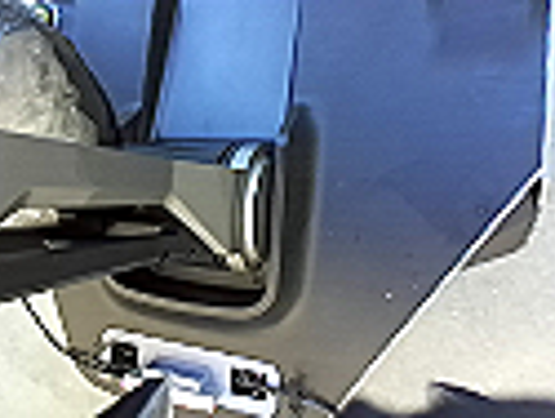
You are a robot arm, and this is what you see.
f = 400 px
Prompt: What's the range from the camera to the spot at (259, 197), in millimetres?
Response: Approximately 349 millimetres

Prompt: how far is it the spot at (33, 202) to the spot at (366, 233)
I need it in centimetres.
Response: Approximately 27.5 centimetres

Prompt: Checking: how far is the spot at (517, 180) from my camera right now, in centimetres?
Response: Approximately 34.1 centimetres

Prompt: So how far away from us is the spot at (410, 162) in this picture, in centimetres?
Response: Approximately 36.3 centimetres

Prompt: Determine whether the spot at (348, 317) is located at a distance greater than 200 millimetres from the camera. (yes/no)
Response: Yes

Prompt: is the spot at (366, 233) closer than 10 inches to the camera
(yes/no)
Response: No

